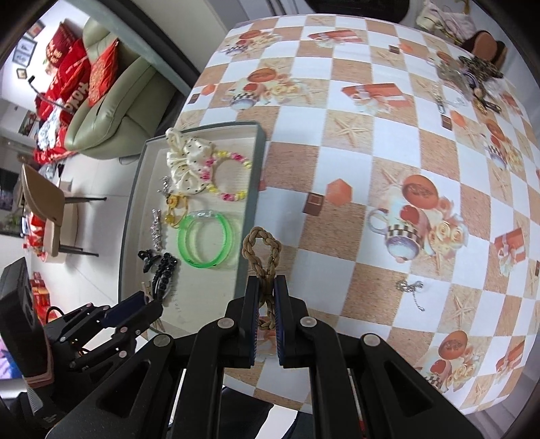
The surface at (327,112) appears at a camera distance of 24.0 centimeters.
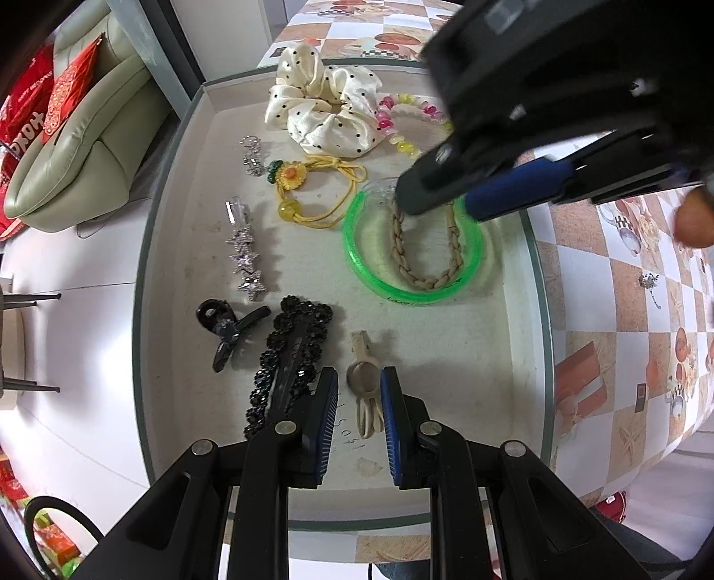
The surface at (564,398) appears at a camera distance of 14.0 centimeters.
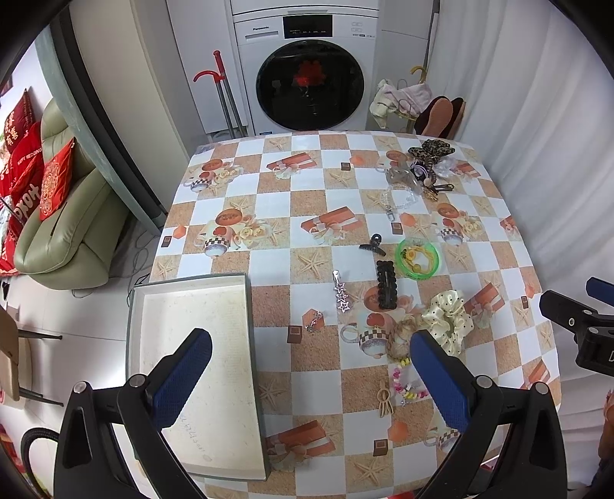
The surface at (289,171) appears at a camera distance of 46.7 centimeters.
